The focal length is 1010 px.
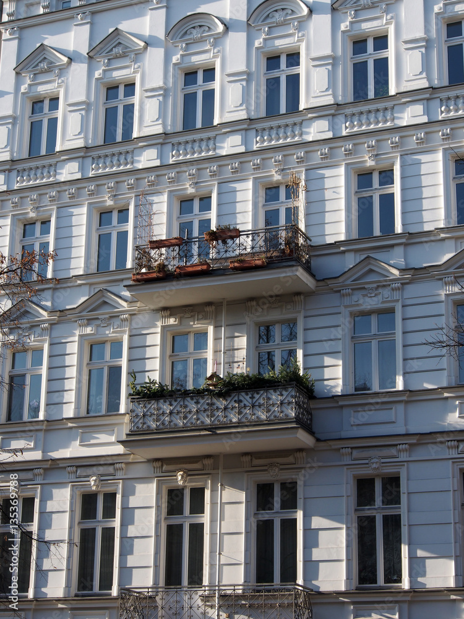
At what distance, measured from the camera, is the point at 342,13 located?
80.9 feet

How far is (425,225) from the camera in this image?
22.2 metres

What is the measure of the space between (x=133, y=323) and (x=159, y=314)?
0.72 m

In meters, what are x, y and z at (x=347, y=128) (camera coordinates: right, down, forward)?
(2.70, -4.24, 23.69)

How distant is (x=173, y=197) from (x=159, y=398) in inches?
215

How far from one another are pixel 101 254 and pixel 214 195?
10.9 ft

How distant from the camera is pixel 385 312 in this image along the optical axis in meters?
22.2

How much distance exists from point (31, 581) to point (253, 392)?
6.85m

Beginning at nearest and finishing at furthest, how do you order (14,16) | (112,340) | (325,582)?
(325,582) → (112,340) → (14,16)

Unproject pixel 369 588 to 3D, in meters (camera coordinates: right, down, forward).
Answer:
(2.74, 5.58, 20.22)

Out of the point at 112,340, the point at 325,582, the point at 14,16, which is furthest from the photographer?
the point at 14,16

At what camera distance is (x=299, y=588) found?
2008 cm

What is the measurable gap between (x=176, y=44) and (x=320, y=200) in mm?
6238

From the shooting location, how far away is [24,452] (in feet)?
79.2

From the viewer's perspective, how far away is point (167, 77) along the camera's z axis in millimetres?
25984

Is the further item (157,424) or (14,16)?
(14,16)

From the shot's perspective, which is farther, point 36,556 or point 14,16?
point 14,16

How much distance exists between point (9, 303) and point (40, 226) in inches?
85.4

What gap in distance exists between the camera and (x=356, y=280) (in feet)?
73.3

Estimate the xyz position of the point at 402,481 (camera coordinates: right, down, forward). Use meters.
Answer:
(3.45, 3.48, 20.47)

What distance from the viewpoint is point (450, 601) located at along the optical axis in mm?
19203

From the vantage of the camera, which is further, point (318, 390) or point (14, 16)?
point (14, 16)

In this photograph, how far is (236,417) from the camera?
2117 centimetres
